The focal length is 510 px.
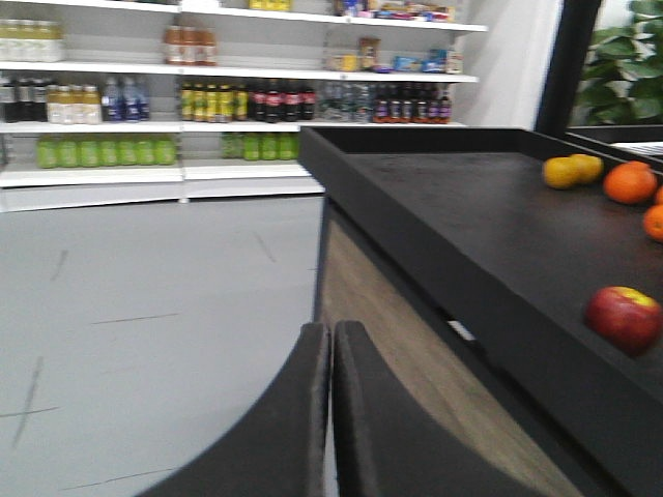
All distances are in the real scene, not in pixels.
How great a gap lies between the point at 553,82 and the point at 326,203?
765mm

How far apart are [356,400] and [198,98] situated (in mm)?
3005

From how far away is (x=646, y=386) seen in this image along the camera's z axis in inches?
17.79

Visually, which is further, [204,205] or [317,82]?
[317,82]

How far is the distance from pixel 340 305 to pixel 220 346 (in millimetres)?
560

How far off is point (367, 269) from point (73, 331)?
1.12 metres

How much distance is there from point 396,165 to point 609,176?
0.50 meters

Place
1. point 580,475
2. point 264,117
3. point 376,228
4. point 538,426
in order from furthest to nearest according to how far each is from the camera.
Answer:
point 264,117 > point 376,228 > point 538,426 > point 580,475

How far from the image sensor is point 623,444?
0.47m

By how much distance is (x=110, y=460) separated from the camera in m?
1.25

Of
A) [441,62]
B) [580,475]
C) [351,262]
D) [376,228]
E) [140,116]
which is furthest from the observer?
[441,62]

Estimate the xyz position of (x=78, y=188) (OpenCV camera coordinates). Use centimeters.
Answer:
(-131.8, -23.1, 271.9)

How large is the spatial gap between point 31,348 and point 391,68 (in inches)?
99.94

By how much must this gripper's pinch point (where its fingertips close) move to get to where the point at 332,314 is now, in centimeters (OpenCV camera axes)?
(0.8, 19.4, 128.6)

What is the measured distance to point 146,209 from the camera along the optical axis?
9.140ft

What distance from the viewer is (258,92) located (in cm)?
304.6

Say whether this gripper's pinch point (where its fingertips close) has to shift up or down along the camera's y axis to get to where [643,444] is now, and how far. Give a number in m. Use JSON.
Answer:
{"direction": "down", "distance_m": 0.156}

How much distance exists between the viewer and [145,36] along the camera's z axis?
290.8 cm

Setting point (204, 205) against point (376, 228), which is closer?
point (376, 228)

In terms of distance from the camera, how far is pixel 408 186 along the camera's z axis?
1174 millimetres

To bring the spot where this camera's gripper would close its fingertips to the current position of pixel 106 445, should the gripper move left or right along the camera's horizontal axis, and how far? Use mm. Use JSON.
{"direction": "left", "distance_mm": 556}

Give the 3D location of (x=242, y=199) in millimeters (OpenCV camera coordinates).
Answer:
(-512, -199, 3044)

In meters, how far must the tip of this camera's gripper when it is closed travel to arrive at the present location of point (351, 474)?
0.04

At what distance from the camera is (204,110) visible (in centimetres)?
291.7

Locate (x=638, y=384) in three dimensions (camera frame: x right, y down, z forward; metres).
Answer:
(0.272, 0.134, 0.454)

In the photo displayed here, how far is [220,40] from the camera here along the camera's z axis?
3.03 m

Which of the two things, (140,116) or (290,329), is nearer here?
(290,329)
